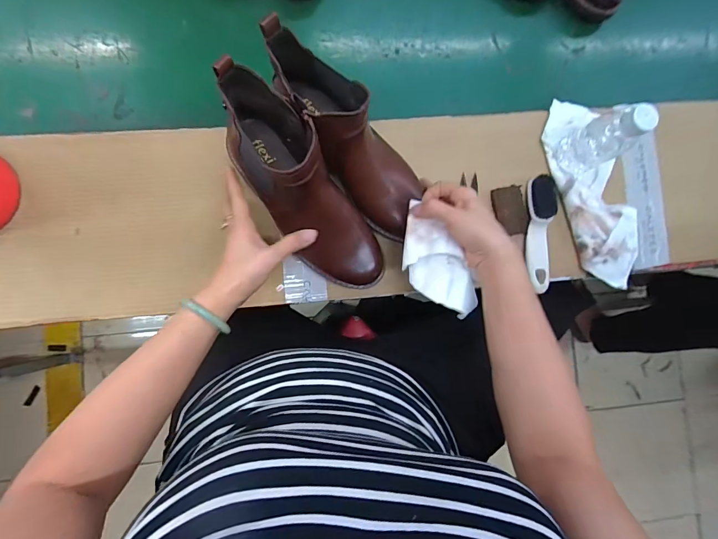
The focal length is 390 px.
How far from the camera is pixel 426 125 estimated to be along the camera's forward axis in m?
0.552

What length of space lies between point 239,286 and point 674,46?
760 millimetres

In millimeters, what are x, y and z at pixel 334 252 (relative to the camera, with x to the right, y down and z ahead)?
(-32, -22, 499)

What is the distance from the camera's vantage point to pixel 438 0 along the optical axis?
601mm

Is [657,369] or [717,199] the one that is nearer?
[717,199]

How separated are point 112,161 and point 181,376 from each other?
301 mm

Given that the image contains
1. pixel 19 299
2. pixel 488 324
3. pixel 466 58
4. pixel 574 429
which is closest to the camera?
pixel 574 429

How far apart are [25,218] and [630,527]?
2.341 ft

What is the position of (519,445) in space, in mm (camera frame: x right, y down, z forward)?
(162, 177, 391)

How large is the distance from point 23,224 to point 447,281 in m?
0.540

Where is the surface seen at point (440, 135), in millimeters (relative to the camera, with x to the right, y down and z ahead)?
(117, -193, 556)

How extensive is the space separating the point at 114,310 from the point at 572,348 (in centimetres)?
135.7

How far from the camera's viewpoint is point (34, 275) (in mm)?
490

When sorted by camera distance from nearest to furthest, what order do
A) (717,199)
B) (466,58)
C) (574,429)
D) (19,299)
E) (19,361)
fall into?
(574,429) < (19,299) < (466,58) < (717,199) < (19,361)

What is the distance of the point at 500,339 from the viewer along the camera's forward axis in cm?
42.1

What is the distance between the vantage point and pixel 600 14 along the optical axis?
0.591 m

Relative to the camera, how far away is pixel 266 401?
361 millimetres

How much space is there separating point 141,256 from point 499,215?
49.1 cm

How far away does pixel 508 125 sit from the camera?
55.8 cm

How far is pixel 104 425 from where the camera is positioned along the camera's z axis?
1.060 ft

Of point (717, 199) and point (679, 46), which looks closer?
point (679, 46)

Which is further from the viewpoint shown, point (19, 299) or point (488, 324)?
point (19, 299)

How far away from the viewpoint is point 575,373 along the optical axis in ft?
4.417
